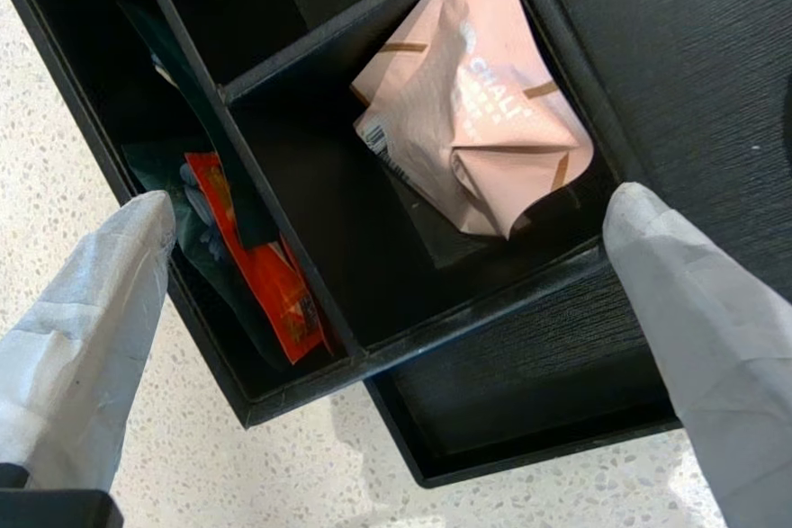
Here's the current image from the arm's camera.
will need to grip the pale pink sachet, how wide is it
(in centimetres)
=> 5.9 centimeters
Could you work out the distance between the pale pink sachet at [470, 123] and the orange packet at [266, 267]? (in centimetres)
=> 6.6 centimeters
